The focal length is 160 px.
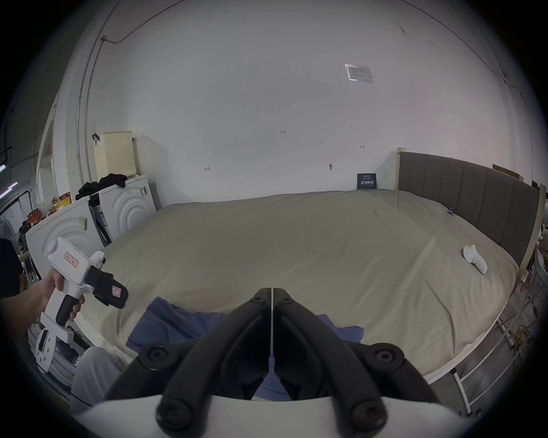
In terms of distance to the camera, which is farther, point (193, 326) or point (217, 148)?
point (217, 148)

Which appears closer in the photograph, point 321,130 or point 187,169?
point 321,130

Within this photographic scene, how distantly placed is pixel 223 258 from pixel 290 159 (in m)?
0.911

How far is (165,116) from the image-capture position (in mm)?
1046

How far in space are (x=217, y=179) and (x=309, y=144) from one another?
77.4 cm

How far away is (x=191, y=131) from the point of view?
1.102 m

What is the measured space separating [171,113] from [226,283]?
1.494 m

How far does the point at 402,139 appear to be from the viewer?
38.16 inches

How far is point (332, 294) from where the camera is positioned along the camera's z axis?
12.68 inches

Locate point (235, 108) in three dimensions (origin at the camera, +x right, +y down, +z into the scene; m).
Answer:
(-0.294, -0.837, 1.023)

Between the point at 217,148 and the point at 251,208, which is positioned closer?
the point at 251,208

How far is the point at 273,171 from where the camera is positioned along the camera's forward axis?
1.189 m

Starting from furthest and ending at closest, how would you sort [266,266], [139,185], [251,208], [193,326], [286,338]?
[139,185]
[251,208]
[266,266]
[193,326]
[286,338]

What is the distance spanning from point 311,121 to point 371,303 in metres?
1.172

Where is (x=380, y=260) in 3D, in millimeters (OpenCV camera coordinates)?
(305, 118, 391)

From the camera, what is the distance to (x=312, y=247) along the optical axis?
0.500m

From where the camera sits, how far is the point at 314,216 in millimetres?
726

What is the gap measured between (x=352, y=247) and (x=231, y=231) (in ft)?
1.551

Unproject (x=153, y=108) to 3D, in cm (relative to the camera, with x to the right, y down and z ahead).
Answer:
(-114.5, -105.2, 100.5)

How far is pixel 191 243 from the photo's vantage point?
0.600m

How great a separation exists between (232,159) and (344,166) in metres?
0.864

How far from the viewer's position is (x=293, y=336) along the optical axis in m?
0.062

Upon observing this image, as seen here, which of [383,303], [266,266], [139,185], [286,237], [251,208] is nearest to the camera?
[383,303]
